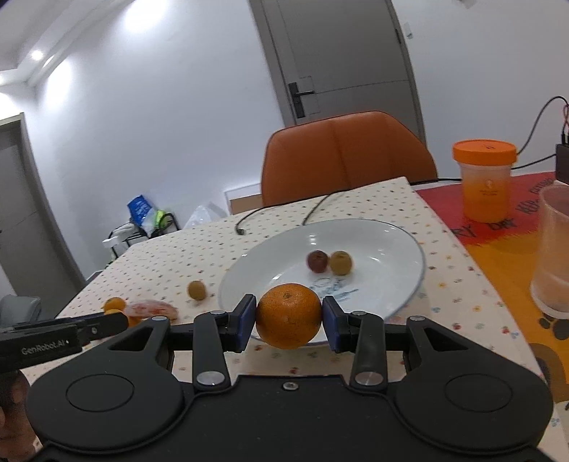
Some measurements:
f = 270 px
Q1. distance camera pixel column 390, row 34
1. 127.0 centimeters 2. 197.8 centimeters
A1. 1.

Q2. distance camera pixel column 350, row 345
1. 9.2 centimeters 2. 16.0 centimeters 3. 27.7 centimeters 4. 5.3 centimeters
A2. 1.

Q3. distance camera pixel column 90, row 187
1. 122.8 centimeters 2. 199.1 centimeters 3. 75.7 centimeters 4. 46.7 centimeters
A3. 2.

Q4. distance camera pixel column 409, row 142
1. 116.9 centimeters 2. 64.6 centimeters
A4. 2.

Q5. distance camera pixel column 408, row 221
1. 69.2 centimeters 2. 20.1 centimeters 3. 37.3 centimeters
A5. 3.

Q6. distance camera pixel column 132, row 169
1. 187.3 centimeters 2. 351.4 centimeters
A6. 1.

